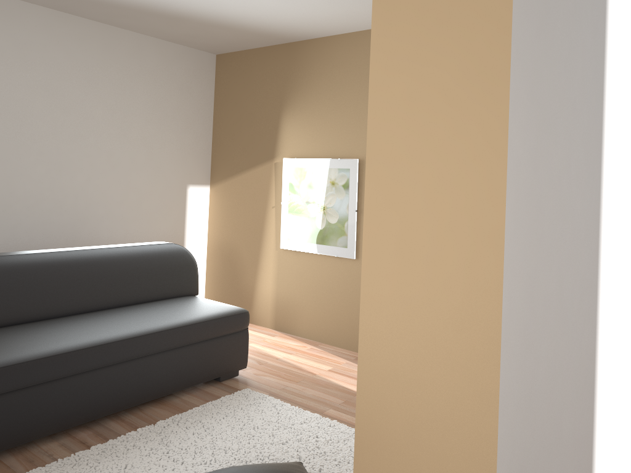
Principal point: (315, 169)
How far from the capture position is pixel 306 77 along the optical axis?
4.83 metres

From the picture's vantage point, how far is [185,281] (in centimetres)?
403

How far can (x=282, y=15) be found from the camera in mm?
4152

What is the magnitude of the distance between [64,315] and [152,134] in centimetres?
210

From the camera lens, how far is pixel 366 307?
96 centimetres

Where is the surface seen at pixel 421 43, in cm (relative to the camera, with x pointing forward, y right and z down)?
(91, 18, -21)

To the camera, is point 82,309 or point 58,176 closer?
point 82,309

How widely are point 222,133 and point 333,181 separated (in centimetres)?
151

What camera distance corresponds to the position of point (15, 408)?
2.54m

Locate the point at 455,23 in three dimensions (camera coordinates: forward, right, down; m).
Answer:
(0.88, 0.23, -0.24)

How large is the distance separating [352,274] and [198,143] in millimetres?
2096

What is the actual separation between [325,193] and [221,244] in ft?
4.62

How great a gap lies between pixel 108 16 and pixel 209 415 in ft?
10.3

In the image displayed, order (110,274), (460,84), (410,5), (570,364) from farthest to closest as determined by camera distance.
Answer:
(110,274), (570,364), (410,5), (460,84)

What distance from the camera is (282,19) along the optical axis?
4.27 metres

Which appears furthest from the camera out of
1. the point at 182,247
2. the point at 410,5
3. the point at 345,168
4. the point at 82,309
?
the point at 345,168

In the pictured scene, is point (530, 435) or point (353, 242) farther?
point (353, 242)

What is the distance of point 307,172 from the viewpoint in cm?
473

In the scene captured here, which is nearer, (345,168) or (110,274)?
(110,274)

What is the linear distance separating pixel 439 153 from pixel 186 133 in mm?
4668

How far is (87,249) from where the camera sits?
3.63 metres

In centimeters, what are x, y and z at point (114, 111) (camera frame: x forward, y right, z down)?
(469, -174, -50)

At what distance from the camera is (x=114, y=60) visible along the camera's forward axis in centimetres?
468
